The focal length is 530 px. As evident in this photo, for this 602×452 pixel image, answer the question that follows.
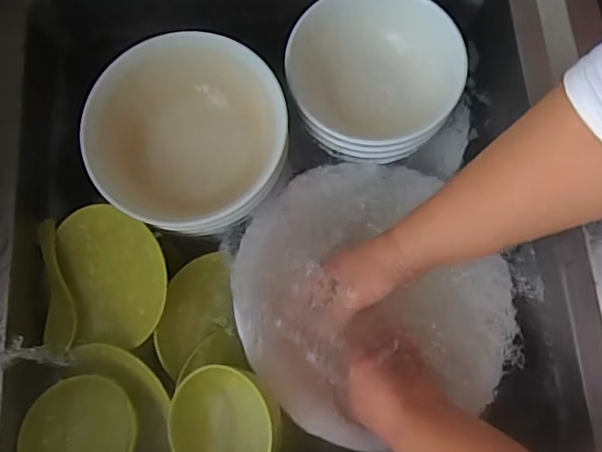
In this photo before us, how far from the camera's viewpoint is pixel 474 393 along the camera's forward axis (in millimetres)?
504

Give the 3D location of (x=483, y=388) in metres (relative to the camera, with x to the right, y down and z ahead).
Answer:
(0.171, 0.152, 0.505)

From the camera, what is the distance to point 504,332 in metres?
0.521

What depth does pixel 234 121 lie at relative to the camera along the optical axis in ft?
1.875

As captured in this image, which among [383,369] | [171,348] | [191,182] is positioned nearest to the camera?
[383,369]

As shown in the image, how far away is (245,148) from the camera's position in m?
0.575

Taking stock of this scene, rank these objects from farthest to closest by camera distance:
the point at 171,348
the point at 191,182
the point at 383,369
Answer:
the point at 191,182, the point at 171,348, the point at 383,369

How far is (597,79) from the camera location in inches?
12.76

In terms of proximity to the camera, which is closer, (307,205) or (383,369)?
(383,369)

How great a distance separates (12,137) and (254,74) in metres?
0.250

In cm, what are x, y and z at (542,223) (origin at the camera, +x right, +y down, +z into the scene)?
(17.9, -0.2, 39.9)

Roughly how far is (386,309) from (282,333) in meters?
0.106

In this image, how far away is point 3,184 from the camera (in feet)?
1.645

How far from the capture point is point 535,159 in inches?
14.69

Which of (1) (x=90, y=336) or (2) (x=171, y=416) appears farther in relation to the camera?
(1) (x=90, y=336)

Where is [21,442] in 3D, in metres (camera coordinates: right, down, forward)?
(-0.256, 0.198, 0.478)

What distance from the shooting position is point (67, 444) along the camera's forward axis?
1.603 ft

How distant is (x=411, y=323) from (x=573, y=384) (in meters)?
0.152

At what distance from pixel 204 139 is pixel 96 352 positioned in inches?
9.66

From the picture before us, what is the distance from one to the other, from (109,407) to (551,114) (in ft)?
1.483

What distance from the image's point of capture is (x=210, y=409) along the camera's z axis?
19.37 inches

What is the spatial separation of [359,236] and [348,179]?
0.219ft
